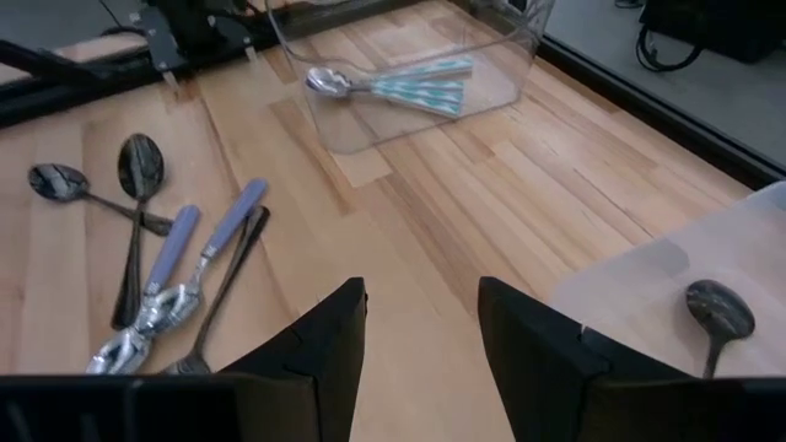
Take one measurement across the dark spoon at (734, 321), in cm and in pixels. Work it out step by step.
Physical span ~ 3.4 cm
Endpoints: (705, 329), (753, 317)
Span in the image = sqrt((753 - 705)**2 + (329 - 317)**2) = 49 px
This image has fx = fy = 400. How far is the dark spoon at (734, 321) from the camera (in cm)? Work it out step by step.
Depth = focal length * physical span / span in the image = 400 * 3.4 / 49 = 27.8 cm
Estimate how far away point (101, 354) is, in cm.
27.1
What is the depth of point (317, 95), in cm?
45.7
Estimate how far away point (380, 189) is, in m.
0.370
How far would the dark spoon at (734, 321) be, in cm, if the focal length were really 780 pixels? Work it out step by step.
Depth = focal length * physical span / span in the image = 780 * 3.4 / 49 = 54.1 cm
